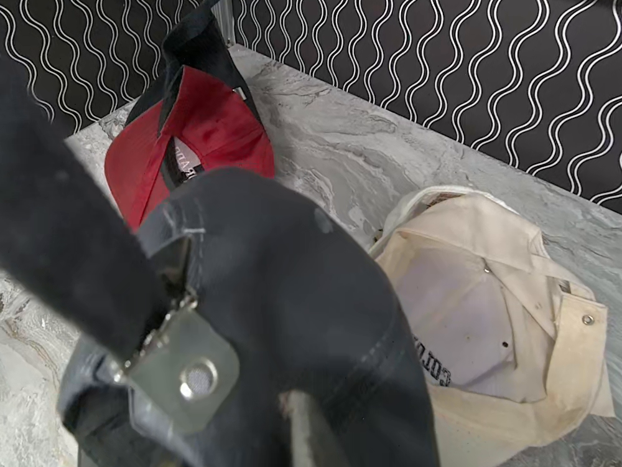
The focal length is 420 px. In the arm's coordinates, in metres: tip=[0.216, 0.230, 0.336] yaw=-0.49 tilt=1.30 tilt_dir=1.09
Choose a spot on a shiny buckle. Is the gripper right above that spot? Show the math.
Shiny buckle: at (190, 385)
Where the gripper would land: below the picture
Gap right in the picture ≈ -0.011 m
Gap up in the picture ≈ -0.006 m, after correcting for the viewing angle (in raw pixels, the point is above the landing spot)
Picture right, in the arm's axes = (cos(yaw), sin(yaw)) = (cos(-0.49), sin(-0.49)) = (0.882, -0.471)
Picture up, in the arm's axes = (-sin(yaw), cos(yaw)) = (0.471, 0.882)
Move = gap right · picture right + gap up · picture up = -0.011 · (0.882, -0.471) + (-0.006) · (0.471, 0.882) = (-0.013, 0.000) m
Target = tip + move = (0.216, 0.230) + (-0.013, 0.000) = (0.203, 0.230) m
Distance to move = √((-0.013)² + 0.000²) = 0.013 m
Lined up (within 0.02 m)? 0.013 < 0.02, so yes
